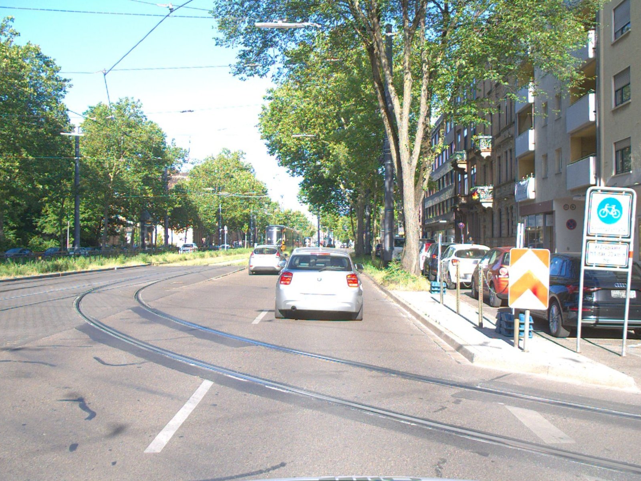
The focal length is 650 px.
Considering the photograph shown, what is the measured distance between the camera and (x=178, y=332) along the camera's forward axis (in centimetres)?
1071

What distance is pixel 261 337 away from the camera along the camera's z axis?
1008cm

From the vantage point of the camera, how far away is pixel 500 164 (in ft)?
160

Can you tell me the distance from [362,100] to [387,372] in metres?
33.0

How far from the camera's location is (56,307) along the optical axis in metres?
14.6

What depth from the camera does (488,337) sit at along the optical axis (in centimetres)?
941

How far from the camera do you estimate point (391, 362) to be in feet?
26.3

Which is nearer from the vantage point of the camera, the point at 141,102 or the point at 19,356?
the point at 19,356

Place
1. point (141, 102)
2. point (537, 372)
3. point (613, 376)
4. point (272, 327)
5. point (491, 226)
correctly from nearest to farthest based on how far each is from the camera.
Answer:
point (613, 376), point (537, 372), point (272, 327), point (491, 226), point (141, 102)

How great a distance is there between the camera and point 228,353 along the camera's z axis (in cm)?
859

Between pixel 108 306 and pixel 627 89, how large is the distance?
23.3 meters

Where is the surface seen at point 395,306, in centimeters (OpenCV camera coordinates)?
(186, 154, 1594)

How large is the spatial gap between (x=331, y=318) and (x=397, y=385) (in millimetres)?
5943

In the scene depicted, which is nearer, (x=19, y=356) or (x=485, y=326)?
(x=19, y=356)

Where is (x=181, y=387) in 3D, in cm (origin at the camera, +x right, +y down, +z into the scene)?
(-142, 144, 670)

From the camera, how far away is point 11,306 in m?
15.1

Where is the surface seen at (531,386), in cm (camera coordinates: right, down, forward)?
(220, 145, 669)

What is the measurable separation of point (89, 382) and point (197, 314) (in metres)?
6.42

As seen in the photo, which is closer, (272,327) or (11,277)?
(272,327)

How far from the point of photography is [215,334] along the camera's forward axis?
10411mm

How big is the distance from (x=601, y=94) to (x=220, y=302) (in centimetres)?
2138

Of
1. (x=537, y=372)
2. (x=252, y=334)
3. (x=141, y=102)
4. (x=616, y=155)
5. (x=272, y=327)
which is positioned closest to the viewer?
(x=537, y=372)

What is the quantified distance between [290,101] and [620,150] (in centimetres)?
2798
